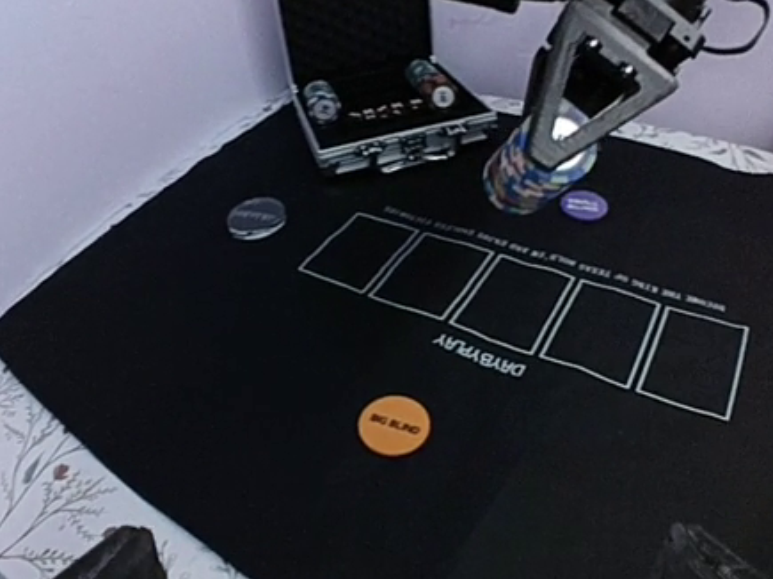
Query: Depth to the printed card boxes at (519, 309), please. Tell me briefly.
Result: 47.8 cm.
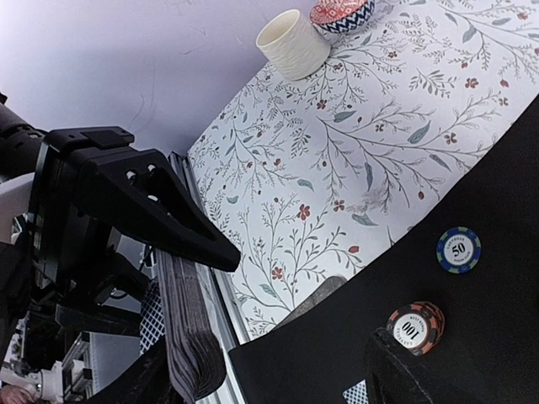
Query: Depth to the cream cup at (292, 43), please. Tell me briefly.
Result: 38.3 cm.
